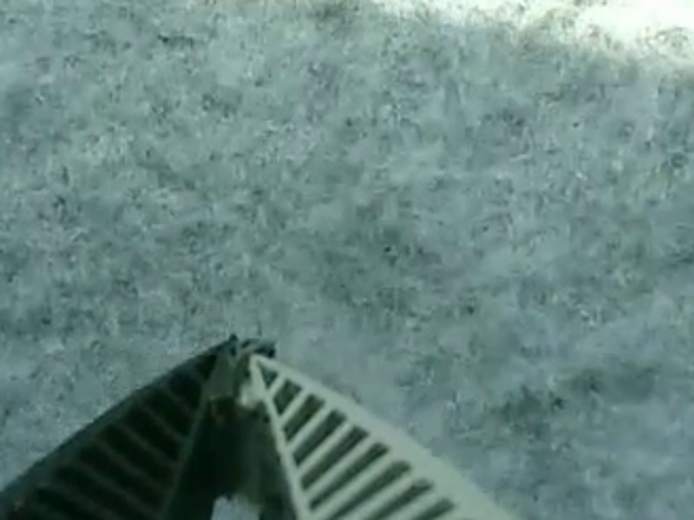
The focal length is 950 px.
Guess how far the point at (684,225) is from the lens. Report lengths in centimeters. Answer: Roughly 17.4 cm
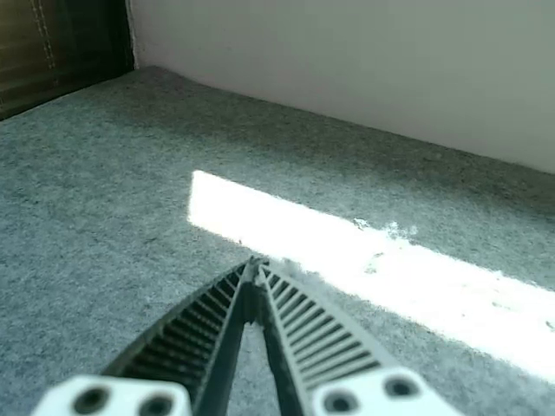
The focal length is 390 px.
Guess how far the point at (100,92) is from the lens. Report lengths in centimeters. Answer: Roughly 50.4 cm
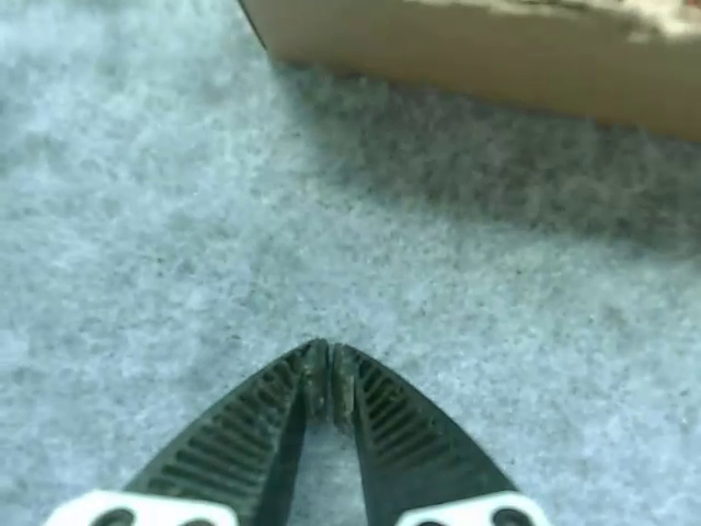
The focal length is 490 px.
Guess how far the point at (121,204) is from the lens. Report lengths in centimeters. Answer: Roughly 11.9 cm
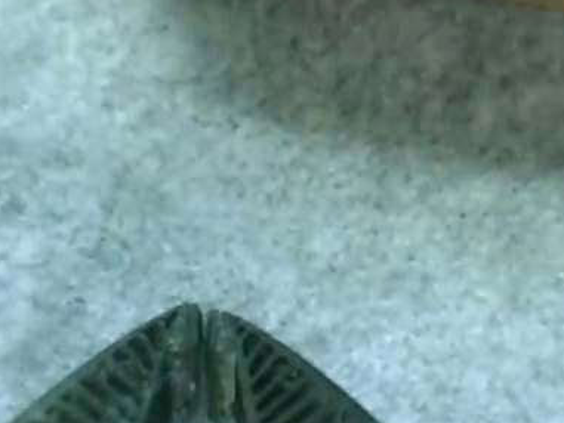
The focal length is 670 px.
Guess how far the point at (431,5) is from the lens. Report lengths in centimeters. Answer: Roughly 11.8 cm
